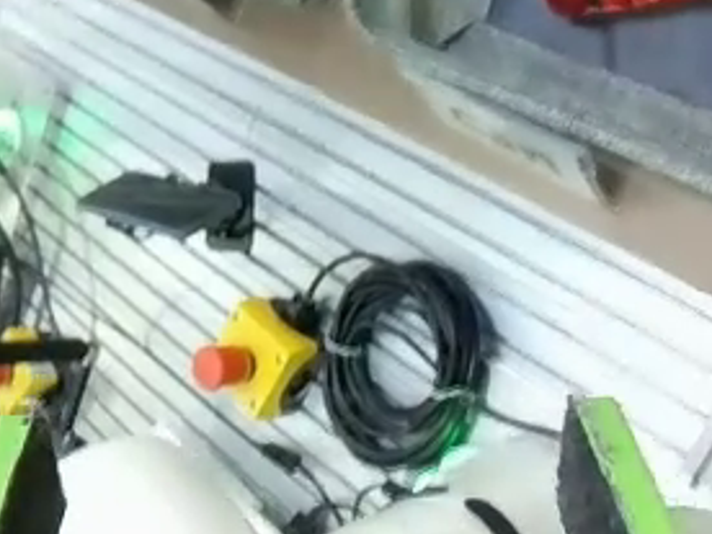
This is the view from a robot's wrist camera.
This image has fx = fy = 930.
the surface at 310,331-the surface at 664,362 closer to camera: surface at 664,362
the surface at 228,452-the surface at 359,19 closer to camera: surface at 359,19
the surface at 426,176-the surface at 633,398 closer to camera: surface at 633,398
straight-line distance the surface at 545,194 to the surface at 228,452 (cm): 46.0
depth reading for the surface at 545,194 (cm): 50.9
